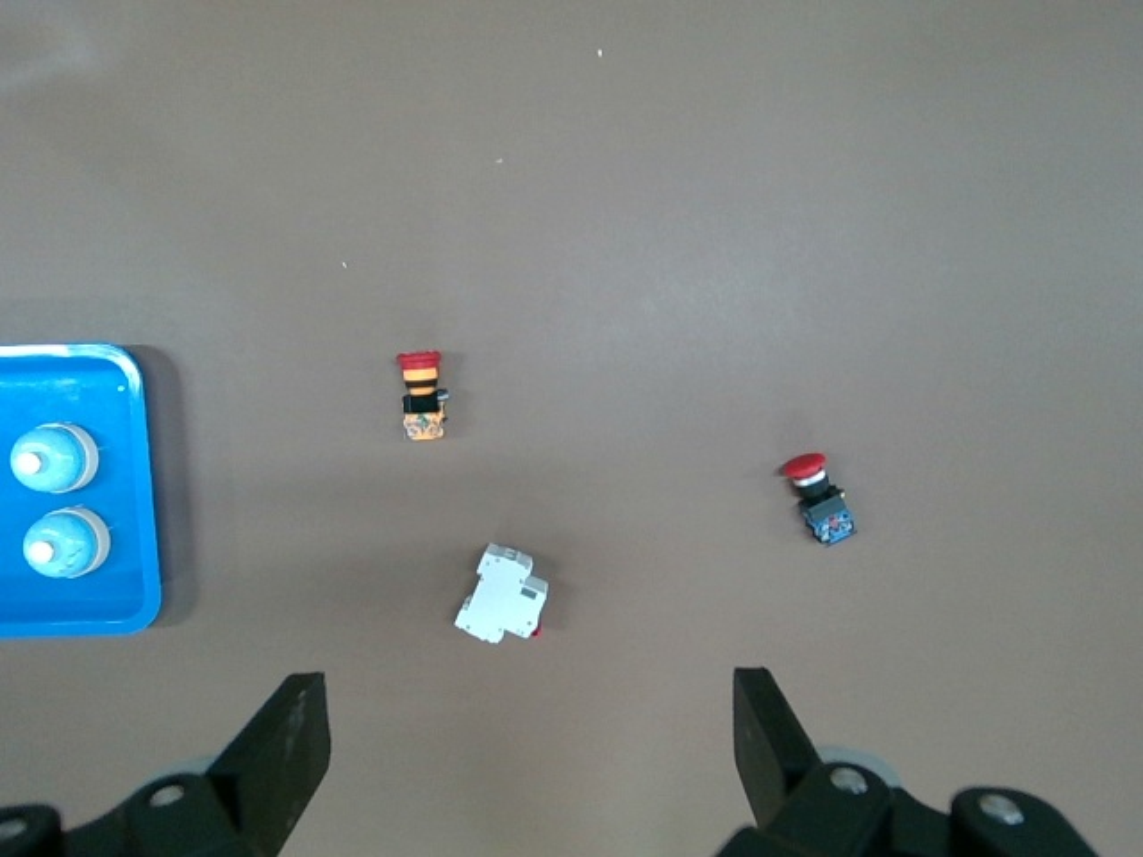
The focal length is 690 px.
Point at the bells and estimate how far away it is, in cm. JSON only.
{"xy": [49, 457], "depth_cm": 59.7}
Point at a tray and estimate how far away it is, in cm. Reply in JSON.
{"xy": [99, 616], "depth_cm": 63.2}
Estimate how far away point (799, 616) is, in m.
0.649
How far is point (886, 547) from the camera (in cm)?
64.2
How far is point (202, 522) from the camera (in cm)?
64.5
